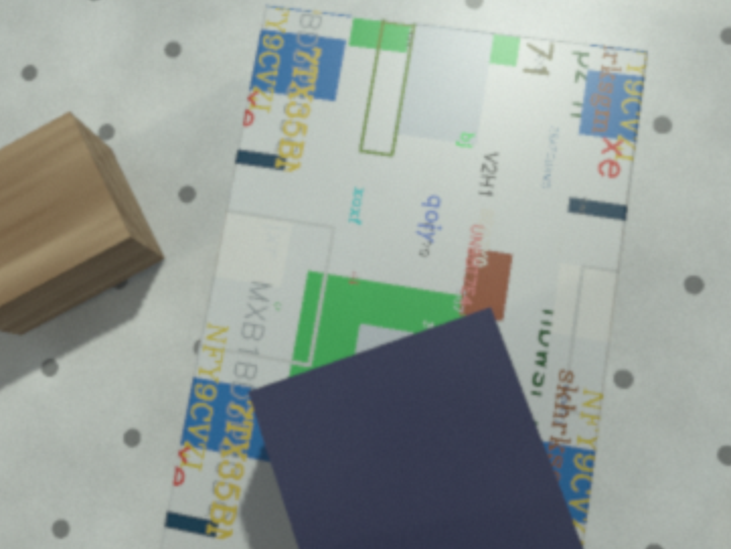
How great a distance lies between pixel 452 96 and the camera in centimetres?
22.1

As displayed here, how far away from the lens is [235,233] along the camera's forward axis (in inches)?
8.57

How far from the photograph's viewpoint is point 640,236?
242 mm

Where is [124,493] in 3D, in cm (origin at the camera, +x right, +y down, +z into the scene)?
(-6.4, 5.8, 23.7)

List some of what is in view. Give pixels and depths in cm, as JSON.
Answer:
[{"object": "box", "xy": [373, 250], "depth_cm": 21.6}, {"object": "cube", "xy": [416, 477], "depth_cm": 16.2}, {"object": "block", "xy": [37, 227], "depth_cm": 21.5}]

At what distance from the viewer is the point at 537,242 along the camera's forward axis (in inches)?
8.44

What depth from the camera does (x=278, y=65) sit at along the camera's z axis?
0.734 feet

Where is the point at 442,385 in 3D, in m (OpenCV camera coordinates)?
(0.014, 0.020, 0.164)

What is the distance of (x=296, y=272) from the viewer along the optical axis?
0.22 meters

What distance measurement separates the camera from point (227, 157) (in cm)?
24.9

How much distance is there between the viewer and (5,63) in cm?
25.6
